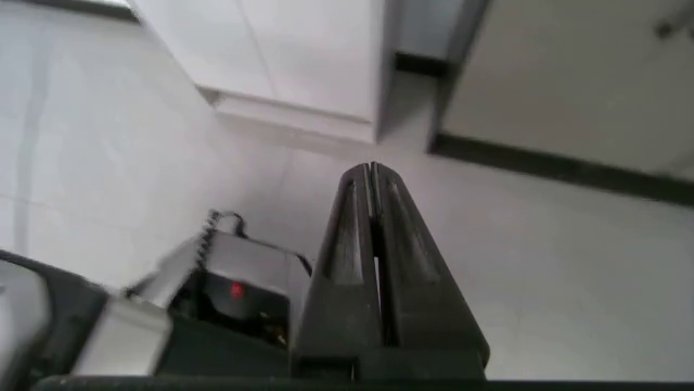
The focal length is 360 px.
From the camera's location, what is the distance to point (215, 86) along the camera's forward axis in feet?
3.915

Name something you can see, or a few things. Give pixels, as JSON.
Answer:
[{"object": "white cabinet", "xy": [293, 54]}]
